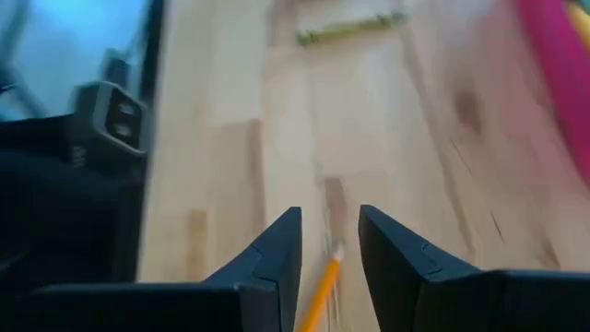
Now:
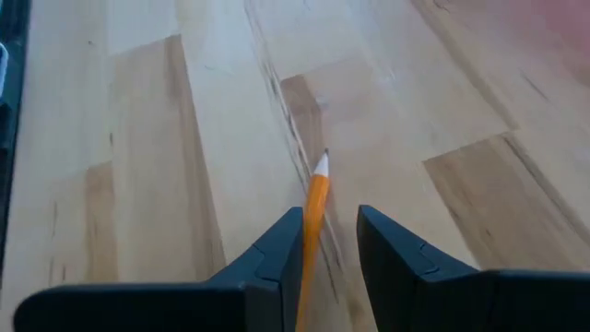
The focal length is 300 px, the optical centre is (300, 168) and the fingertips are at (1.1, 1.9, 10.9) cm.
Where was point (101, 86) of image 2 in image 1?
[205, 150]
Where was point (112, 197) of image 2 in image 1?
[205, 237]
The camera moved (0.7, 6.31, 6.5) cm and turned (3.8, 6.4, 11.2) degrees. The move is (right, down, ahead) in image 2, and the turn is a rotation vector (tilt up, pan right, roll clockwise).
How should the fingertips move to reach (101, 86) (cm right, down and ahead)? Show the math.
In image 1: (205, 150)
Lens distortion: small
Corrected for the turn = (205, 150) rotated by (-3.8, -6.4, -11.2) degrees = (167, 192)
Shift in y = 192 - 86 = 106 px
Pixels from centre = 192 - 168 = 24 px
Depth = (focal length × move down - pixels from centre × move ahead) / shift = (300 × 6.31 - 24 × 6.5) / 106 = (1893 - 156) / 106 = 1737 / 106 = 16.4 cm
Right of the camera = (x - centre x) × depth / focal length = (101 - 300) × 16.4 / 300 = -10.9 cm
Down from the camera = (y - centre y) × depth / focal length = (86 - 168) × 16.4 / 300 = -4.5 cm
From the fingertips = (right, down, depth) - fingertips = (-10.9, -4.5, 16.4) - (1.1, 1.9, 10.9) = (-12.0, -6.4, 5.5) cm
Between the fingers? no
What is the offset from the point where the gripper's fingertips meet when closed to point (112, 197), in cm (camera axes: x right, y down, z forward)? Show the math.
In image 1: (205, 237)
Lens distortion: small
Corrected for the turn = (205, 237) rotated by (-3.8, -6.4, -11.2) degrees = (183, 283)
Shift in y = 283 - 197 = 86 px
Pixels from centre = 283 - 168 = 115 px
Depth = (focal length × move down - pixels from centre × move ahead) / shift = (300 × 6.31 - 115 × 6.5) / 86 = (1893 - 747.5) / 86 = 1145.5 / 86 = 13.3 cm
Right of the camera = (x - centre x) × depth / focal length = (112 - 300) × 13.3 / 300 = -8.3 cm
Down from the camera = (y - centre y) × depth / focal length = (197 - 168) × 13.3 / 300 = 1.3 cm
From the fingertips = (right, down, depth) - fingertips = (-8.3, 1.3, 13.3) - (1.1, 1.9, 10.9) = (-9.4, -0.6, 2.4) cm
Between the fingers? no
